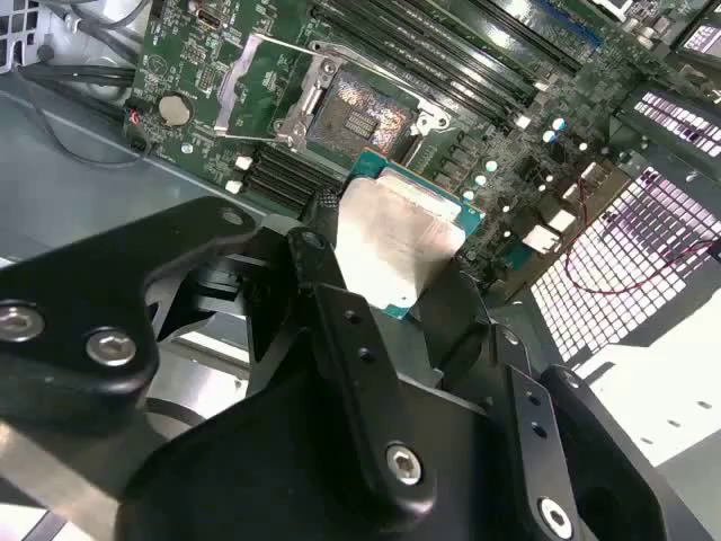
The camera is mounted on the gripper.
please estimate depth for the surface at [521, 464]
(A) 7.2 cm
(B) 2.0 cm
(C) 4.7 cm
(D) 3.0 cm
A
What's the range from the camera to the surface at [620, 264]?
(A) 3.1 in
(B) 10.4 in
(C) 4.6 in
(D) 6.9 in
B
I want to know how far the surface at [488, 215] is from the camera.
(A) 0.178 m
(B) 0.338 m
B
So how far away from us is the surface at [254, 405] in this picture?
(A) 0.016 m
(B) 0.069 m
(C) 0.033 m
B
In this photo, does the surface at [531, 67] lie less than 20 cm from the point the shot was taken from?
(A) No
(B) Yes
A
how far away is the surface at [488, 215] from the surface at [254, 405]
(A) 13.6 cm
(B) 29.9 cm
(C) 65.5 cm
B
